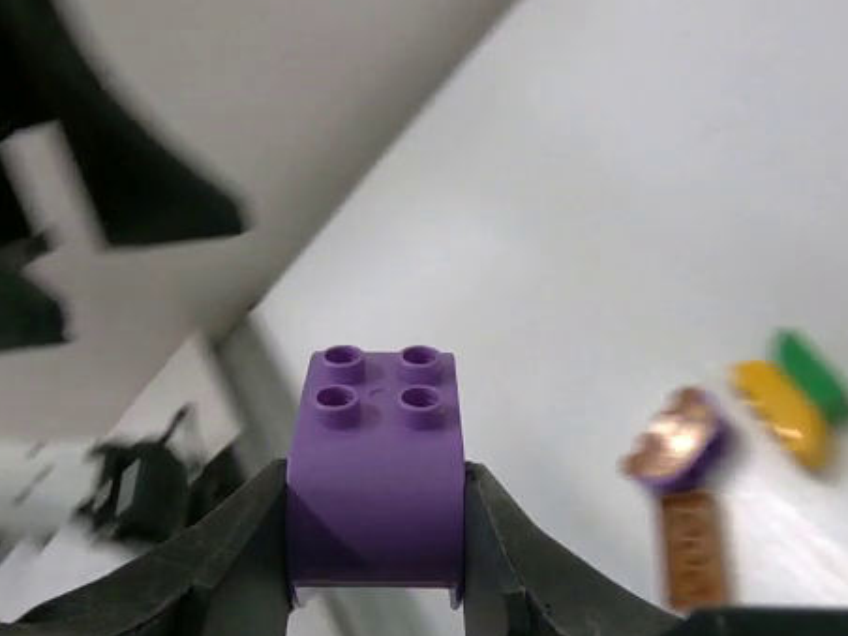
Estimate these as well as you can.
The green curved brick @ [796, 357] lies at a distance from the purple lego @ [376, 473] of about 33.1 centimeters.
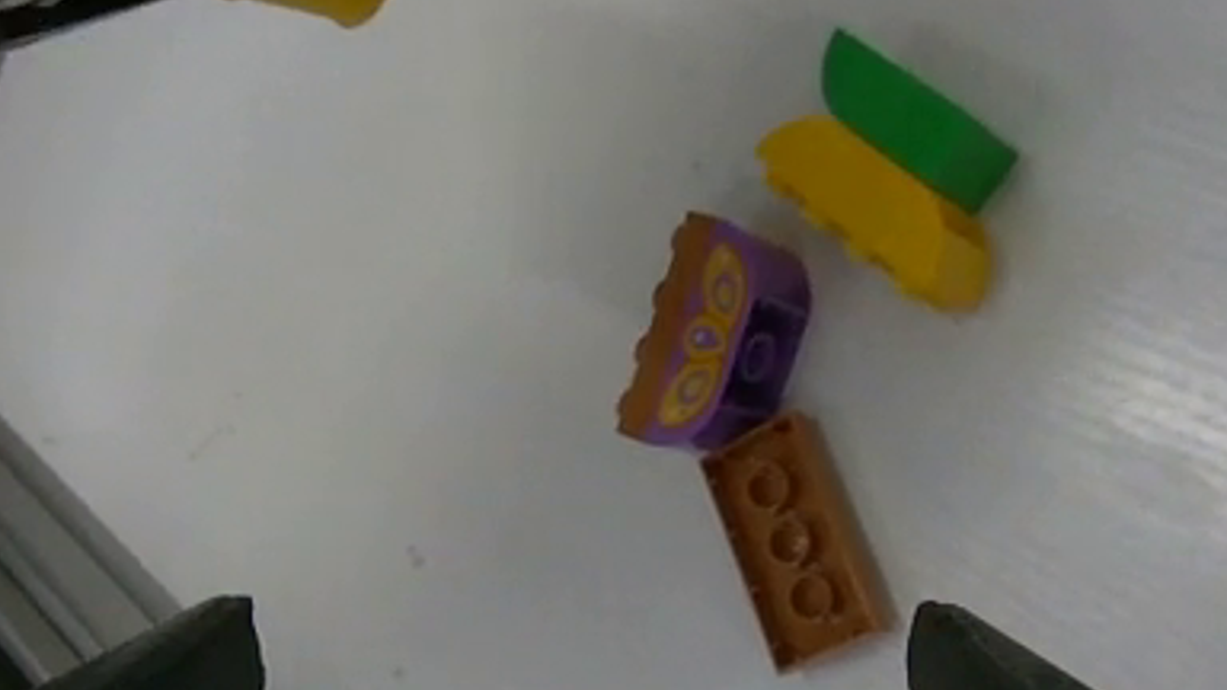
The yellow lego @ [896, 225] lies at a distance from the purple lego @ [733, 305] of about 4.7 centimeters.
